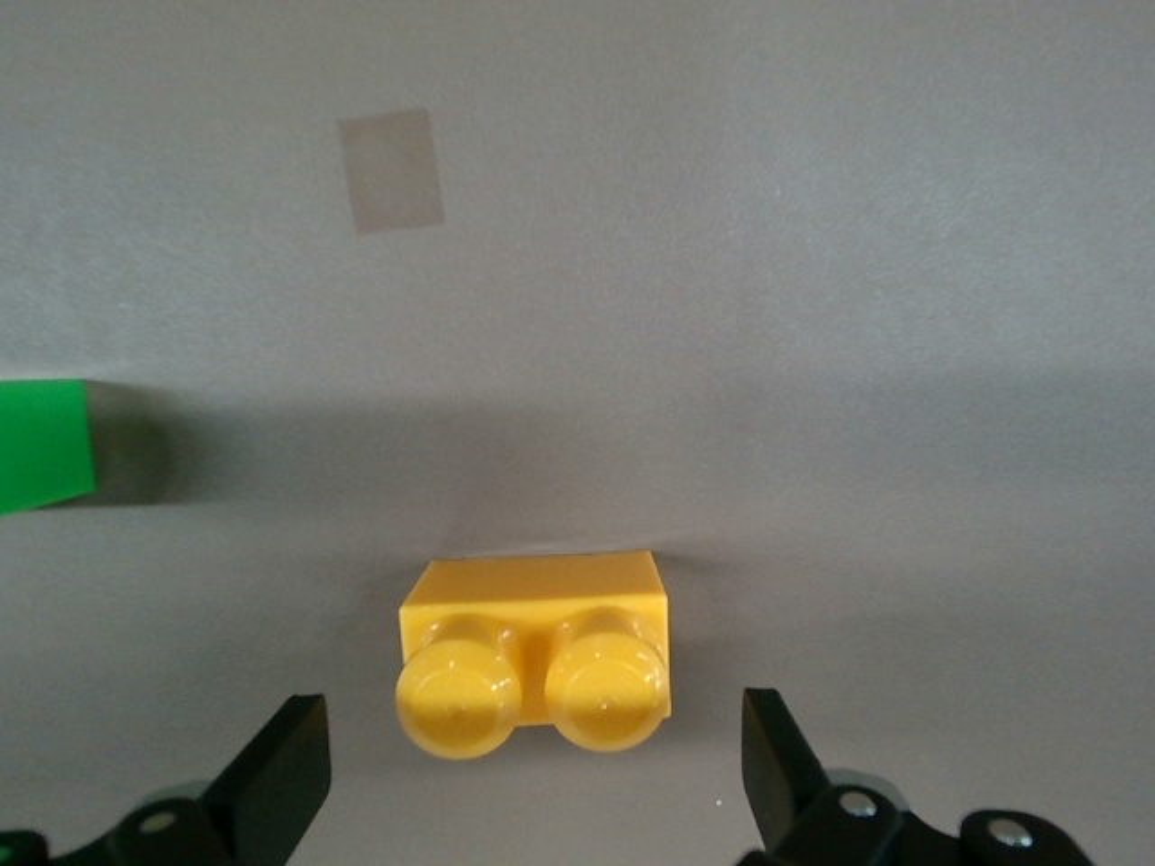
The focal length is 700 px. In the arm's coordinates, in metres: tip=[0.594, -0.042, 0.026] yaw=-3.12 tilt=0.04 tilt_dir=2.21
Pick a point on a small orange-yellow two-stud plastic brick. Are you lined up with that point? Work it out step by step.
Small orange-yellow two-stud plastic brick: at (536, 654)
Going straight down, the gripper lands at: (539, 705)
Offset right in the picture ≈ -0.001 m
Offset up in the picture ≈ 0.013 m
Picture right, in the arm's axes = (cos(yaw), sin(yaw)) = (cos(-3.12), sin(-3.12)) = (-1.000, -0.022)
Picture up, in the arm's axes = (-sin(yaw), cos(yaw)) = (0.022, -1.000)
Move = offset right * picture right + offset up * picture up = -0.001 * (-1.000, -0.022) + 0.013 * (0.022, -1.000) = (0.001, -0.013) m
New position = tip + move = (0.594, -0.042) + (0.001, -0.013) = (0.595, -0.055) m
Length of the move = sqrt(0.001^2 + (-0.013)^2) = 0.013 m
Lined up (within 0.02 m)? 0.013 < 0.02, so yes
